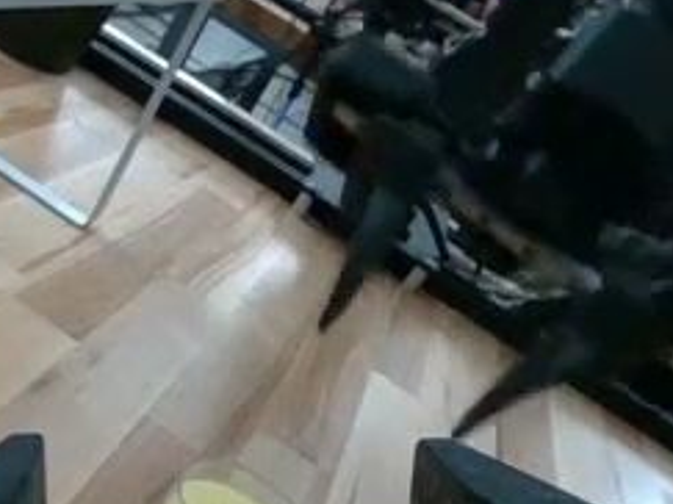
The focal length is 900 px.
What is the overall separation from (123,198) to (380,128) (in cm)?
28.1

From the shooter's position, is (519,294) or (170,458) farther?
(519,294)

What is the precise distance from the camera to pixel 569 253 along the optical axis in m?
0.361

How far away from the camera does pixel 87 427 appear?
354mm

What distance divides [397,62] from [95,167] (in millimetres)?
290

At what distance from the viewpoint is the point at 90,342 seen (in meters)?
0.411

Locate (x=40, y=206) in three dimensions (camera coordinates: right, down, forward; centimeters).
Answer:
(-17.1, -2.8, 50.2)

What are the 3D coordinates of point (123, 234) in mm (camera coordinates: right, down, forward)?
(-129, -12, 533)

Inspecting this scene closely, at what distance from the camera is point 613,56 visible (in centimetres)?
32.3

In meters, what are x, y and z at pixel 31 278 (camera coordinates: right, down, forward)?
(-0.151, 0.012, 0.430)

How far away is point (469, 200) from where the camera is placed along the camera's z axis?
1.215 feet

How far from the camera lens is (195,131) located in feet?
2.742

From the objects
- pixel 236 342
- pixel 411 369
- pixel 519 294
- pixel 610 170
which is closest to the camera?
pixel 610 170

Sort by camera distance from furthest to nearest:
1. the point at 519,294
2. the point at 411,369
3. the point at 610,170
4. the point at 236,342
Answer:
the point at 519,294
the point at 411,369
the point at 236,342
the point at 610,170

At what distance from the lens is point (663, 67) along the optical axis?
0.323 m

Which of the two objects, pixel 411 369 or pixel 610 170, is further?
pixel 411 369

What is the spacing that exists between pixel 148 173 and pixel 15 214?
0.183m

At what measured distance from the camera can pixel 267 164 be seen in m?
0.836

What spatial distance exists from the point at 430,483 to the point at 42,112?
587 millimetres

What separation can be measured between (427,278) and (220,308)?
14.22 inches

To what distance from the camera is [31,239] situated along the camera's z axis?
0.464m

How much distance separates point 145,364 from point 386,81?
0.562 feet

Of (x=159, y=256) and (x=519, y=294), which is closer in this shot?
(x=159, y=256)
